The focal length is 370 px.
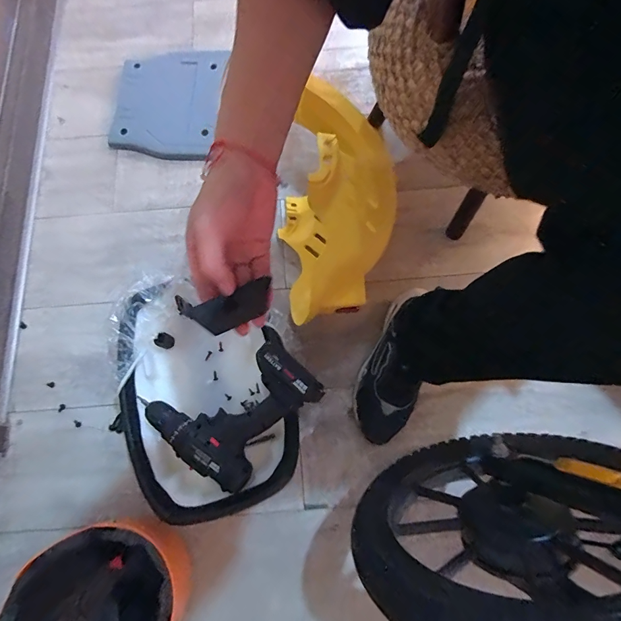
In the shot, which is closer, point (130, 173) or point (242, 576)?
point (242, 576)

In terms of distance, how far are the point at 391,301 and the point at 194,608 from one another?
1.974ft

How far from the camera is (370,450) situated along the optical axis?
0.65 meters

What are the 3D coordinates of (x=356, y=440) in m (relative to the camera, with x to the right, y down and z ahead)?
(0.080, 0.227, 0.654)

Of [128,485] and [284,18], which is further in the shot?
[128,485]

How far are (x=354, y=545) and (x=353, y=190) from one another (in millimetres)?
515

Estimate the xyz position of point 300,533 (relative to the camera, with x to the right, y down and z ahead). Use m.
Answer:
(-0.016, 0.371, 0.622)

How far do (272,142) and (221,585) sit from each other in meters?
0.65

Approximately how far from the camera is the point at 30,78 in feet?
2.88

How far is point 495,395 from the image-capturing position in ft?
2.21

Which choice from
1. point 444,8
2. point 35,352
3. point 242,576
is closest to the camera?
point 444,8

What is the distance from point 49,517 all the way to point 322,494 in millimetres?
460

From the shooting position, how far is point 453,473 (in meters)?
0.59

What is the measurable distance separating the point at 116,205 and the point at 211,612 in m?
0.78

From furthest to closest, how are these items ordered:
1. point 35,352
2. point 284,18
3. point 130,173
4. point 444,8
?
point 130,173 > point 35,352 > point 444,8 > point 284,18

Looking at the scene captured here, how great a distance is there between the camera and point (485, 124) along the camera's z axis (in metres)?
0.47

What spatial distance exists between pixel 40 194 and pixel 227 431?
68.1 centimetres

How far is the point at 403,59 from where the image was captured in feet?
1.69

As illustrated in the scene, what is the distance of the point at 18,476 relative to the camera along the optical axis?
65.2 cm

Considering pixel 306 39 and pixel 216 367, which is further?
pixel 216 367

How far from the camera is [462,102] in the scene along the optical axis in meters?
0.47

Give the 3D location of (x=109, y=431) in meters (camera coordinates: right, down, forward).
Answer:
(-0.359, 0.216, 0.667)

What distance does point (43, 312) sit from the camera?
0.73 m
